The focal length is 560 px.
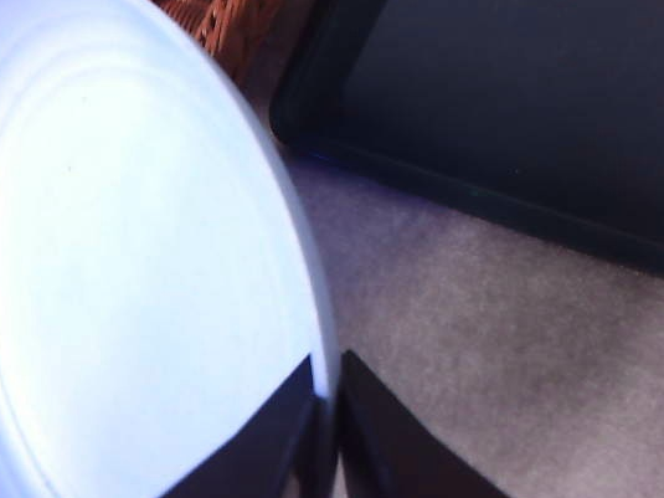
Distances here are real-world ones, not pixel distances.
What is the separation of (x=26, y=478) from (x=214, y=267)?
12.0cm

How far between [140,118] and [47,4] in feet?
0.12

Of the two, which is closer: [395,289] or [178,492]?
[178,492]

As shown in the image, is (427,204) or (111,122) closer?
(111,122)

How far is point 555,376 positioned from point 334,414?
0.507 feet

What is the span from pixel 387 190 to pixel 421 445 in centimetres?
20.3

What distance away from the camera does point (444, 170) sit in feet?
0.86

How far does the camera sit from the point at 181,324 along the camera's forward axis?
154 millimetres

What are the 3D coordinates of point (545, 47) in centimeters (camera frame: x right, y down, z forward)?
(9.7, -9.1, 25.3)

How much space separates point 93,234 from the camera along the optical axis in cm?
17.2

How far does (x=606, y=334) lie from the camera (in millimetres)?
221

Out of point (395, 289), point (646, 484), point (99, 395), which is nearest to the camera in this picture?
point (99, 395)

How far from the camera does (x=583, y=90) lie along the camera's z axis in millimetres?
242

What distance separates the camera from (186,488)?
7.2cm

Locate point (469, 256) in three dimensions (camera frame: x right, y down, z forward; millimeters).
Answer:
(62, 3, 251)

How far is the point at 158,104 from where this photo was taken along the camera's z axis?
0.14 m

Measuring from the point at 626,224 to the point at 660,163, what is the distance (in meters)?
0.03

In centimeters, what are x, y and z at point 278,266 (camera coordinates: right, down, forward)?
(-1.2, 0.4, 12.8)

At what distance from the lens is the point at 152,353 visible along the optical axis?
0.16 metres

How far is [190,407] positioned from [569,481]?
150 mm

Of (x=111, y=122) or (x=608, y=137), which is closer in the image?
(x=111, y=122)

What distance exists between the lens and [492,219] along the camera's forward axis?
247 mm

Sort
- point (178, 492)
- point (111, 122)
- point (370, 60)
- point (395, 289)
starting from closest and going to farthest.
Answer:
point (178, 492)
point (111, 122)
point (395, 289)
point (370, 60)
